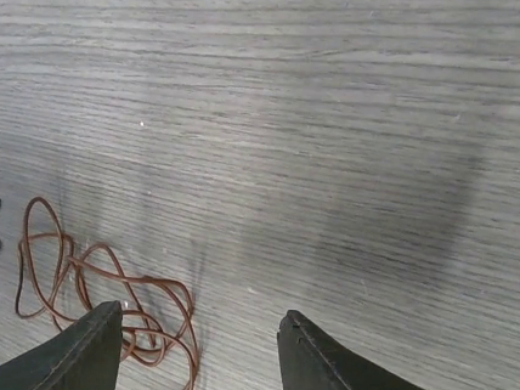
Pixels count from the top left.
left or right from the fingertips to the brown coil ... left
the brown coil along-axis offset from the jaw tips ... 2 centimeters
